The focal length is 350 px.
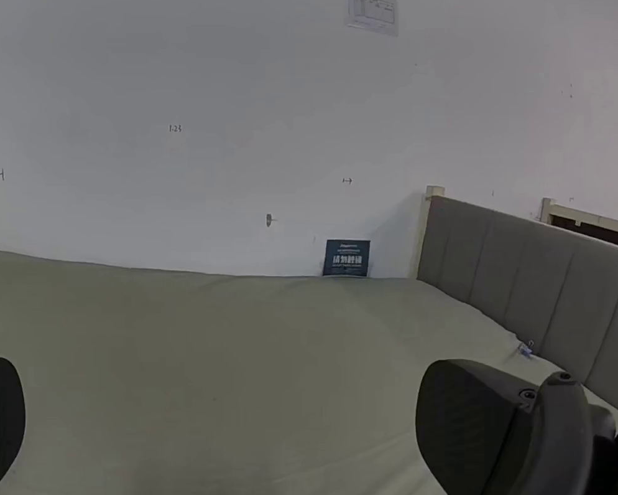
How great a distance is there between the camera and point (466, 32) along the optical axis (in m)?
1.24

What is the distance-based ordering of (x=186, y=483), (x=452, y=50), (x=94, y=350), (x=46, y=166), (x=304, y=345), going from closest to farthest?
1. (x=186, y=483)
2. (x=94, y=350)
3. (x=304, y=345)
4. (x=46, y=166)
5. (x=452, y=50)

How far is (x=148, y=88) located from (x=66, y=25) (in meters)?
0.38

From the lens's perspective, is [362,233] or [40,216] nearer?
[40,216]

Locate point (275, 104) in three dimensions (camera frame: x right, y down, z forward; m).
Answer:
(-0.098, -0.467, 1.095)

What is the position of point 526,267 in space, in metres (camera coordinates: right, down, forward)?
(0.566, 0.071, 0.829)

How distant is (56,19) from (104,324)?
1011 mm

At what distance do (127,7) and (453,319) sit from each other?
1373 millimetres

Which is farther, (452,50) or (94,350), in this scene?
(452,50)

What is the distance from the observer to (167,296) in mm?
898

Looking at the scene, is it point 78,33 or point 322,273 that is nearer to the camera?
point 78,33

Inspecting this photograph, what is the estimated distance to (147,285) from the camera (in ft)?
3.10

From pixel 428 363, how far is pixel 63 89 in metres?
1.30

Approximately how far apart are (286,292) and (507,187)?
3.746ft

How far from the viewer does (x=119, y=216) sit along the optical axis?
3.407 ft

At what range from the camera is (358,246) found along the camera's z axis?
4.337ft

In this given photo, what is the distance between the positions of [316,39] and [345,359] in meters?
0.99

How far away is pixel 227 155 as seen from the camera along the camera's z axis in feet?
3.59

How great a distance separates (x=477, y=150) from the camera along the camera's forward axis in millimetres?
1386

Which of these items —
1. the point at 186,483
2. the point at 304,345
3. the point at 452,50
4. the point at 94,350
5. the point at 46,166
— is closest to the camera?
the point at 186,483

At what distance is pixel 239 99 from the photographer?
1.05 m

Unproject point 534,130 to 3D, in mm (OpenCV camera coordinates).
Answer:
(1134, -500, 1477)

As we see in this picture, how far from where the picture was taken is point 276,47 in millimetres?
1044
